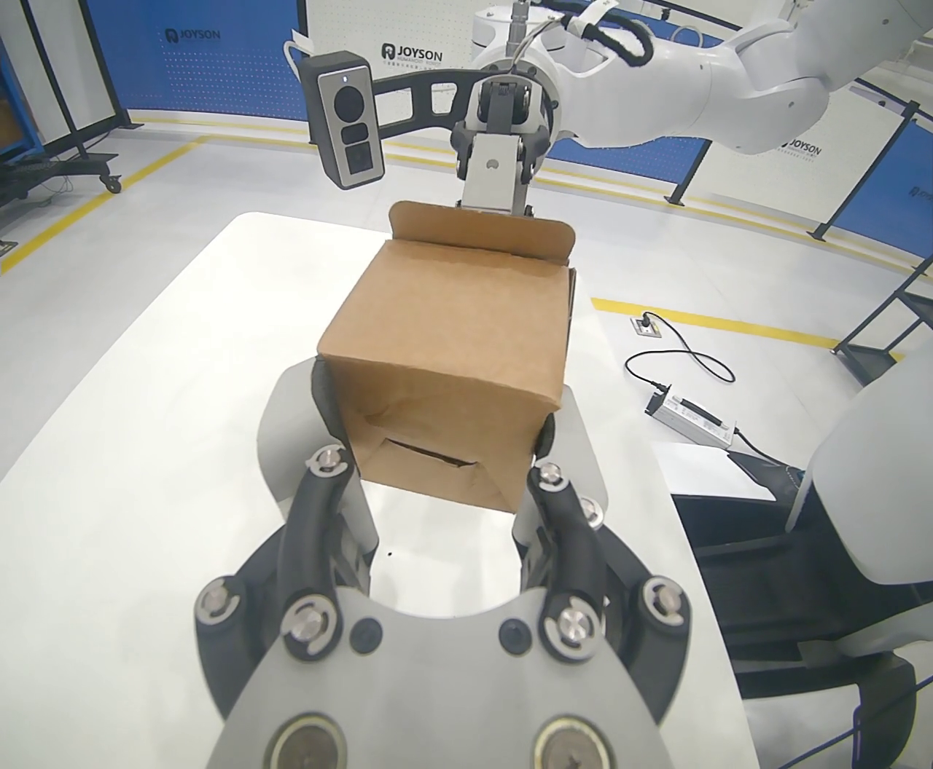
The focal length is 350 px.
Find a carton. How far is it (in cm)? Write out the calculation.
Position in the image: (451, 321)
Edges: (321, 337), (564, 371)
Span in the image = sqrt((564 - 321)^2 + (371 - 337)^2) = 245 px
Actual span ≈ 7.7 cm
Distance = focal length * actual span / span in the image = 350 * 7.7 / 245 = 11.0 cm
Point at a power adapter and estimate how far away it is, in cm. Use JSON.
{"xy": [692, 415], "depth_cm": 116.4}
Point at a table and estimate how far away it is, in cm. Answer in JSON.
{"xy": [146, 437], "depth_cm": 29.8}
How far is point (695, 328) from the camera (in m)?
1.635
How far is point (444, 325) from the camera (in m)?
0.115
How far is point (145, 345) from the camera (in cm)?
36.2
